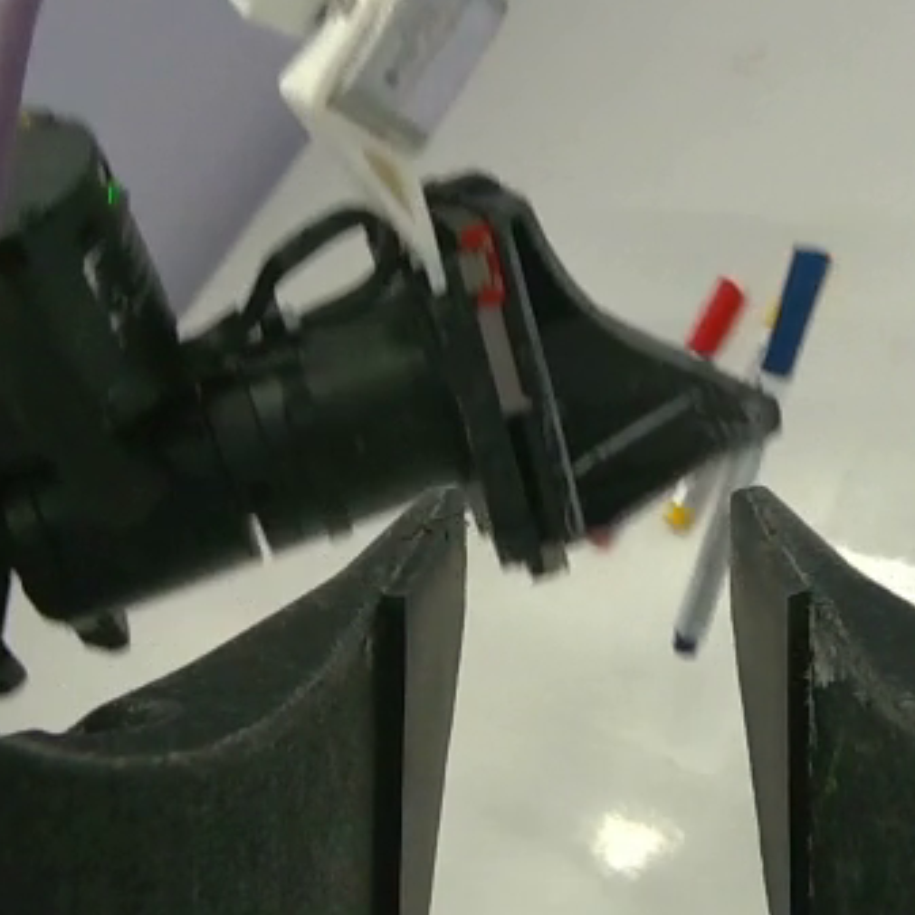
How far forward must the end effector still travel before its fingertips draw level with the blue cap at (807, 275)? Something like 10.7 in.
